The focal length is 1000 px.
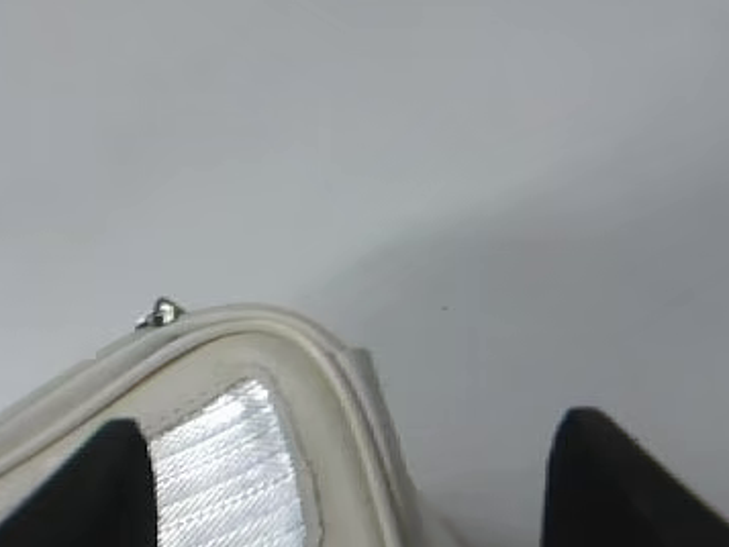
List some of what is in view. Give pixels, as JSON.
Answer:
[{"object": "bag", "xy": [276, 513]}]

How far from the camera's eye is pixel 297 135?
0.426 meters

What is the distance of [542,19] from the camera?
42.0 cm

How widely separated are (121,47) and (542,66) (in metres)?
0.207

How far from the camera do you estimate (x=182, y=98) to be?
457 millimetres

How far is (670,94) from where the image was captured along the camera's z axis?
0.382 metres

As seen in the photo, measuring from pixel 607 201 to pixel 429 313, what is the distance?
0.251ft

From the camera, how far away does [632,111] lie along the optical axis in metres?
0.383

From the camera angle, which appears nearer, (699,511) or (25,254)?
(699,511)

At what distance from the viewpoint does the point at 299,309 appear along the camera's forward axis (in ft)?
1.247

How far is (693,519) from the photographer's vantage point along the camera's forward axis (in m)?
0.092

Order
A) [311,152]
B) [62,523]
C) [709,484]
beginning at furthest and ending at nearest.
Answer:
[311,152], [709,484], [62,523]

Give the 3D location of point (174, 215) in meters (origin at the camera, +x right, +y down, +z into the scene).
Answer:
(-0.080, -0.025, 0.423)

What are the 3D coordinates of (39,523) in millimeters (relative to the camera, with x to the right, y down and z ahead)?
(-30, 23, 92)

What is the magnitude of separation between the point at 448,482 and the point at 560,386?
49mm

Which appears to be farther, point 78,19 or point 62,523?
point 78,19

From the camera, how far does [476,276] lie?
365 mm

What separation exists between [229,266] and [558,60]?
0.513 feet
